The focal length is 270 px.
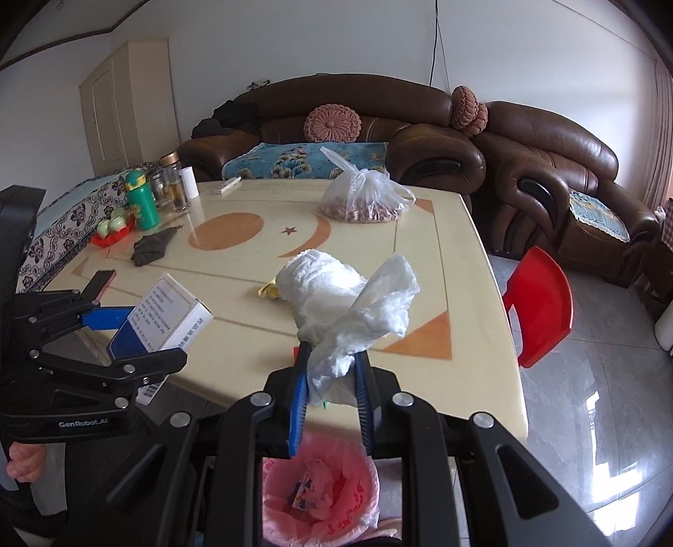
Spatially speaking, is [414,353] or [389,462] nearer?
[414,353]

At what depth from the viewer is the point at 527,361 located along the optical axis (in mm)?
428

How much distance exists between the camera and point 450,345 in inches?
13.92

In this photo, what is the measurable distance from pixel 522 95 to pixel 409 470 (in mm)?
2340

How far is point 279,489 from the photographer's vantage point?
0.45m

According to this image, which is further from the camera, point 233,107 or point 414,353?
point 233,107

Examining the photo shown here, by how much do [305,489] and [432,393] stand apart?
454 mm

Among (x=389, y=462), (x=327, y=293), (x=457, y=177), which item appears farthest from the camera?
(x=457, y=177)

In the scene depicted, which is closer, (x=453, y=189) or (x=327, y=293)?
(x=327, y=293)

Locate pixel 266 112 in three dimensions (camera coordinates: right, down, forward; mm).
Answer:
(-519, -1218, 1684)

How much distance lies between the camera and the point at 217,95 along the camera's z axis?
6.199ft

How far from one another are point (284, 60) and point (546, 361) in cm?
256.2

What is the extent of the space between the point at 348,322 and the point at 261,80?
235.4cm

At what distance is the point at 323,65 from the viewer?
1.59 m

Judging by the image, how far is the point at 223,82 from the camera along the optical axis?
5.909 feet

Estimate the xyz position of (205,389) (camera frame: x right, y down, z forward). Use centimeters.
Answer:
(-18.0, 15.9, 30.8)

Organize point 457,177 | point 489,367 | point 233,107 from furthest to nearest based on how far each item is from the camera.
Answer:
point 233,107 > point 457,177 > point 489,367

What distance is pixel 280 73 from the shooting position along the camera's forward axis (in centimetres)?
168.2

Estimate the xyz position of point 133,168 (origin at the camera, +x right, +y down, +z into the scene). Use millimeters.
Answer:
(-1574, -842, 1493)

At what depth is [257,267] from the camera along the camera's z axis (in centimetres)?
50.9

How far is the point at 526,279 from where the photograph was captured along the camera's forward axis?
543 mm

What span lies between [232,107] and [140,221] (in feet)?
4.70

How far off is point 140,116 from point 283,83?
1.47m
